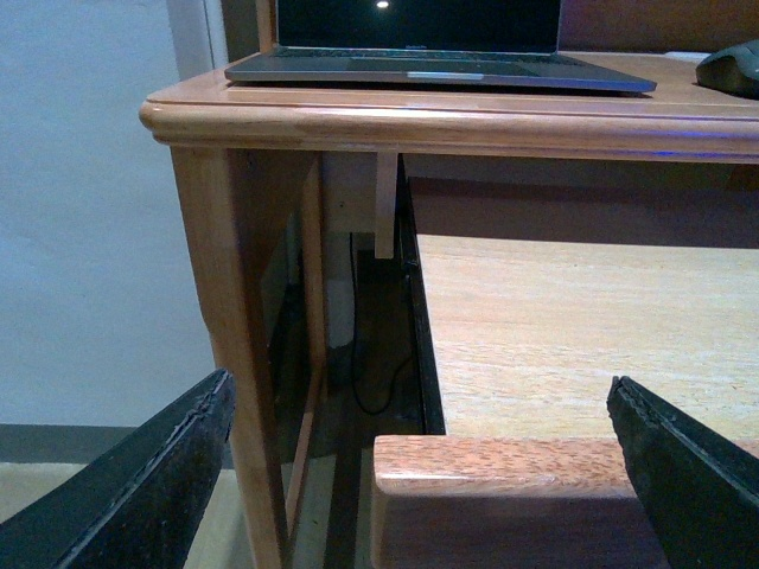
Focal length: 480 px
fingertips—the mouse distance? Reply in plain English.

Close to 404 mm.

Looking at the image, how far left or right of the fingertips is the desk leg near (238, 195)? Reply in plain English.

Roughly 103 mm left.

Compute the distance along the gripper's forward axis from the finger tips to the desk leg near (238, 195). Reply in plain English.

Still 233 mm.

